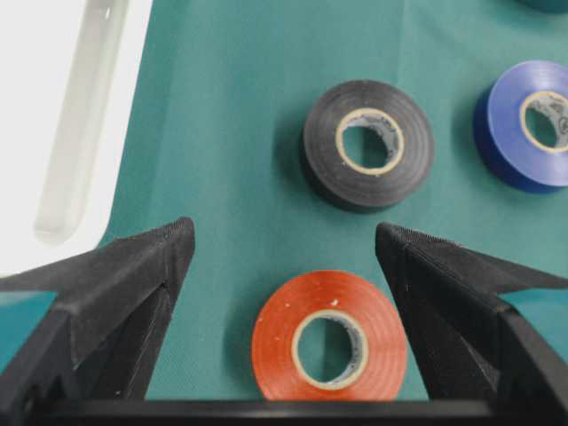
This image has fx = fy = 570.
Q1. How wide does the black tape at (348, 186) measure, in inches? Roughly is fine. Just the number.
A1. 3

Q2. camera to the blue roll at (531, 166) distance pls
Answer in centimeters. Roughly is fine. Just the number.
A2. 30

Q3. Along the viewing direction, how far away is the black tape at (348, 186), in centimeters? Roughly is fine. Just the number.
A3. 28

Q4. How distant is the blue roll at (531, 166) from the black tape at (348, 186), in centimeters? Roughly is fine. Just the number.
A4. 10

